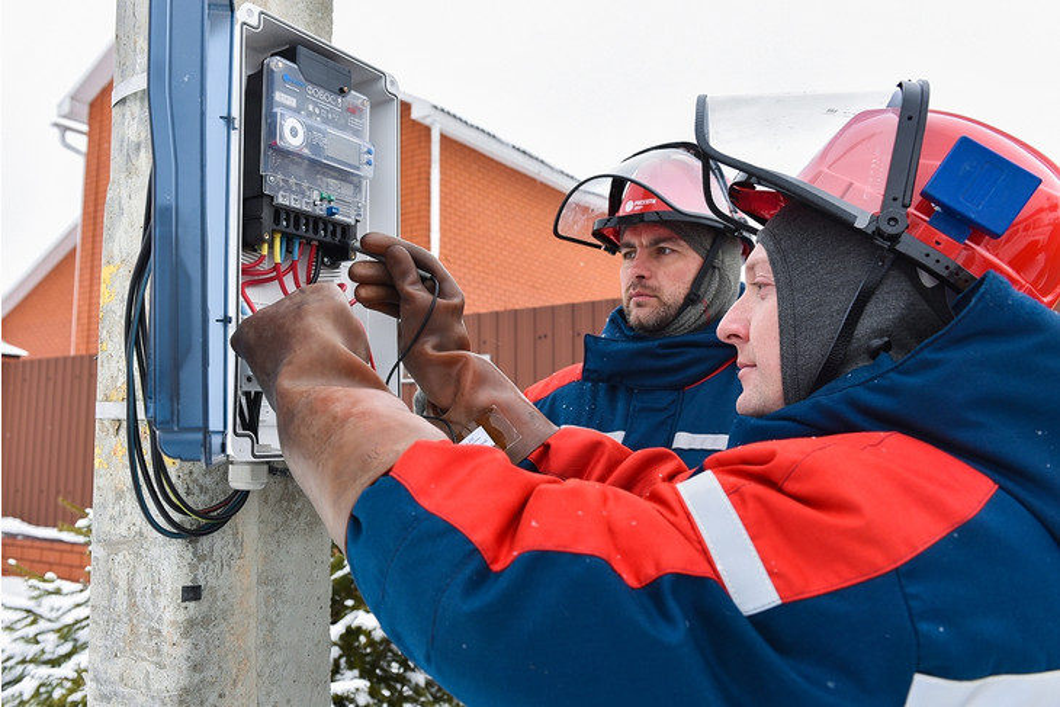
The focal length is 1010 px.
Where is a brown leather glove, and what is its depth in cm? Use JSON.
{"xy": [327, 398], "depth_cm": 87.2}
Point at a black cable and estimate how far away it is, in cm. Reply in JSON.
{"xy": [135, 446], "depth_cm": 110.4}
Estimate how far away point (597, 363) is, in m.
1.512
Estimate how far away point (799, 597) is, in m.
0.726
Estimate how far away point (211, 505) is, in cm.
113.8
